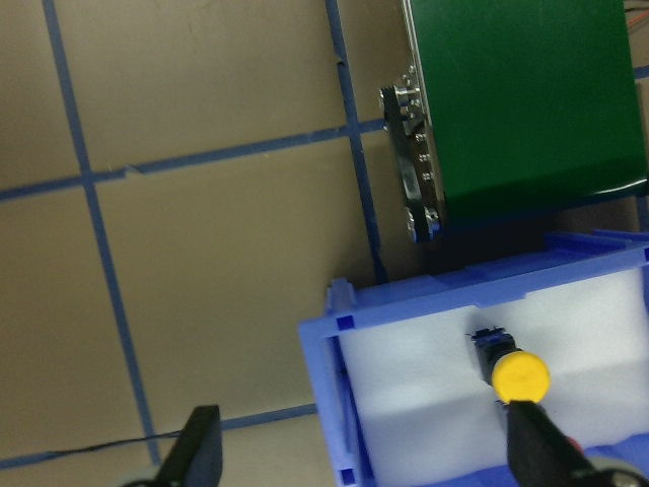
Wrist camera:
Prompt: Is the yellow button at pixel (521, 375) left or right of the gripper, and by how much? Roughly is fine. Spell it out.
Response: right by thirteen centimetres

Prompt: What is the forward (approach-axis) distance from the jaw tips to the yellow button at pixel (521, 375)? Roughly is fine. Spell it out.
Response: eighteen centimetres

